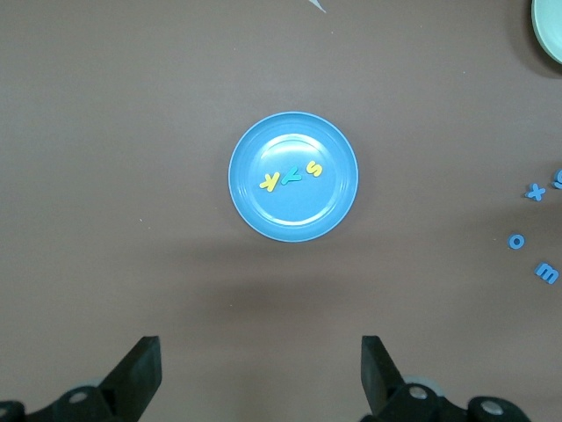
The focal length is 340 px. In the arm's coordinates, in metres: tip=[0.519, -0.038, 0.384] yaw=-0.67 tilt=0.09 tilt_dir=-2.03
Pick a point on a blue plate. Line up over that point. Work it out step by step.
Blue plate: pixel (294, 176)
Where the gripper would land: (272, 212)
Offset right in the image ~ 0.035 m
Offset up in the image ~ 0.057 m
Image right, in the arm's axes = (cos(yaw), sin(yaw)) = (cos(-0.67), sin(-0.67)) = (0.784, -0.621)
Image up, in the arm's axes = (-sin(yaw), cos(yaw)) = (0.621, 0.784)
Move = offset right * image right + offset up * image up = 0.035 * (0.784, -0.621) + 0.057 * (0.621, 0.784) = (0.063, 0.023) m
New position = tip + move = (0.519, -0.038) + (0.063, 0.023) = (0.582, -0.015) m
Distance to move = sqrt(0.063**2 + 0.023**2) = 0.067 m
Lined up to begin with (within 0.02 m)? 0.067 >= 0.02, so no
